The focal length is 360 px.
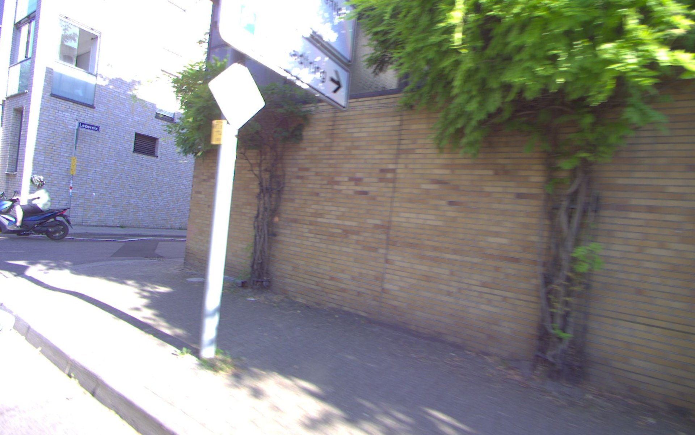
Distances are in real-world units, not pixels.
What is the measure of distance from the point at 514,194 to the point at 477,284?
1016 millimetres

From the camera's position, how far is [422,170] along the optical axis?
173 inches

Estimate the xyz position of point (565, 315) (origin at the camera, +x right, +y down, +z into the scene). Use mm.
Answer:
(1996, 783, 3292)

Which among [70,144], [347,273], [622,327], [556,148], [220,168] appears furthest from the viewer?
[70,144]

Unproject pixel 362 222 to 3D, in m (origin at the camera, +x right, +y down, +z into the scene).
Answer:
(0.18, -0.06, 4.86)

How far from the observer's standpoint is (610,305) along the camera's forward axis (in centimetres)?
331

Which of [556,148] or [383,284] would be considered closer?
[556,148]

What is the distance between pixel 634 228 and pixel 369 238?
2.77 m

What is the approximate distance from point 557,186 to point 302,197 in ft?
11.0

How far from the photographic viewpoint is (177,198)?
16358 millimetres

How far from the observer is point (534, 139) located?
137 inches

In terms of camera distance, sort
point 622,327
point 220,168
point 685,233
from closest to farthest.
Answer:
point 685,233 < point 622,327 < point 220,168

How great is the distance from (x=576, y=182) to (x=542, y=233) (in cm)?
54

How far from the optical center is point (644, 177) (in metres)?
3.22

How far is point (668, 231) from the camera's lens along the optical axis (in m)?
3.10

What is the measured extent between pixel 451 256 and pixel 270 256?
9.69ft

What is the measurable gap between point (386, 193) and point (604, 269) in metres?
2.45

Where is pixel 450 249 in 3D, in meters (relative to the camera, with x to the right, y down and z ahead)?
(1.17, 0.24, 4.14)

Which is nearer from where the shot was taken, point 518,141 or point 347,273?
point 518,141

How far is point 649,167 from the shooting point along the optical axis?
126 inches

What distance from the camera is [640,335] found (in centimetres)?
317

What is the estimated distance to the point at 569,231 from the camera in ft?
10.9

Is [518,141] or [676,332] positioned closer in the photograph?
[676,332]
